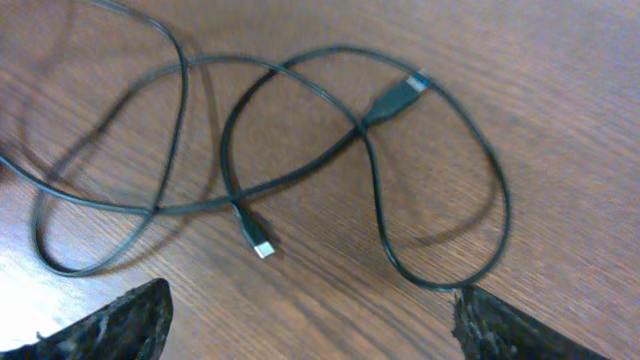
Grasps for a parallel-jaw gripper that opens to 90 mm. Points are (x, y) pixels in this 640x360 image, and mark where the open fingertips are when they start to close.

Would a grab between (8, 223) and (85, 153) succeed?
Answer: Yes

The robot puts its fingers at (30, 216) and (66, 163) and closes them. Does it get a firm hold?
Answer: Yes

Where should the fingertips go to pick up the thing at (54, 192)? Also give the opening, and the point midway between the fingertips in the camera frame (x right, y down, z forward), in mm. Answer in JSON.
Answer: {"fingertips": [[34, 210], [65, 169]], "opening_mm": 27, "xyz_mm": [-153, 6, 184]}

